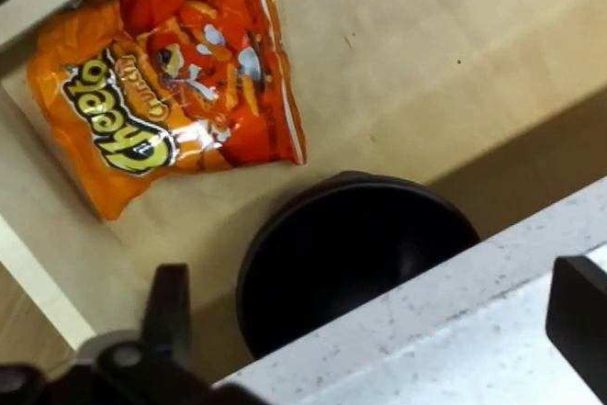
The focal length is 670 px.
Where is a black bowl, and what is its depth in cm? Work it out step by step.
Position in the image: (343, 255)
Edge pixels: (236, 298), (433, 194)
Size in pixels = sqrt((433 - 236)^2 + (298 - 194)^2) = 223 px
Physical size ≈ 10.5 cm
Depth = focal length * physical size / size in pixels = 670 * 10.5 / 223 = 31.5 cm
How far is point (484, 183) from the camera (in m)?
0.363
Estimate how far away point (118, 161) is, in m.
0.320
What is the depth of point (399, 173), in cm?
36.0
